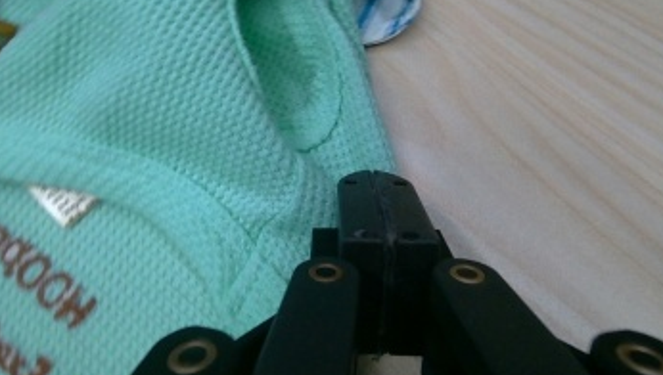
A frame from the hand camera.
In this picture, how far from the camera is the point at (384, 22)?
Estimated at 140 millimeters.
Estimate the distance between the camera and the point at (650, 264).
Roughly 111 millimeters from the viewpoint.
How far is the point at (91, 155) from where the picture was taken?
The camera is 97 millimeters from the point at (91, 155).
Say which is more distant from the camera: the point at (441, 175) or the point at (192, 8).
The point at (441, 175) sits farther back.
